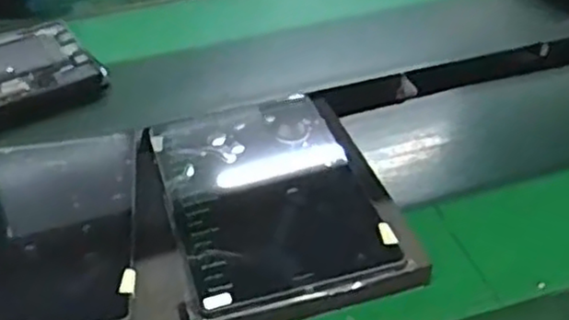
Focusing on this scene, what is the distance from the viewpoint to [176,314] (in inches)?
21.09

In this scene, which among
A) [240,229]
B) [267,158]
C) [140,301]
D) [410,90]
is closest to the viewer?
[140,301]

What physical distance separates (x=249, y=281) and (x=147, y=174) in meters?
0.18

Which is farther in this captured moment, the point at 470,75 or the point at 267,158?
the point at 470,75

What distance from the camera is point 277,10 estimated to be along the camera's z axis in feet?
3.43

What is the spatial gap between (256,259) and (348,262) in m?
0.07

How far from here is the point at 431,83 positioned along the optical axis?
81.4 centimetres

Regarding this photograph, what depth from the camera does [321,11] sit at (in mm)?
1038

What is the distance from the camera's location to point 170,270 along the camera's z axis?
0.57 meters

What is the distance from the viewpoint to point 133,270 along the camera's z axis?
22.20 inches

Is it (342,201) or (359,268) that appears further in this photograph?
(342,201)

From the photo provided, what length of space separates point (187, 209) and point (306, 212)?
10.5 cm

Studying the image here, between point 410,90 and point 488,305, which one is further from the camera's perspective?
point 410,90

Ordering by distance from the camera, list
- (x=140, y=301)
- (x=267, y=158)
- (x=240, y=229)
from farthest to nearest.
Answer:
1. (x=267, y=158)
2. (x=240, y=229)
3. (x=140, y=301)

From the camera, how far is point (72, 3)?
1.12 metres

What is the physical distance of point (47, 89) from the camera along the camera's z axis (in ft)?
2.70

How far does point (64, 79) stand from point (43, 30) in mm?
133

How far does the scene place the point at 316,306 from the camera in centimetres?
54.6

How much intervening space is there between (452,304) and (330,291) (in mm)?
112

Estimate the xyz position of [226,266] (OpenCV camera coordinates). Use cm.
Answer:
(-4.6, 8.4, 56.2)

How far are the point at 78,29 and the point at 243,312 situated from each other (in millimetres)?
617

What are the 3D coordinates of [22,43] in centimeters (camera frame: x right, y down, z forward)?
(-33.0, -14.5, 91.3)

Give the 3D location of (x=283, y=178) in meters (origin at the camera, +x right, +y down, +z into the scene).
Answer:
(-0.001, 0.018, 0.652)
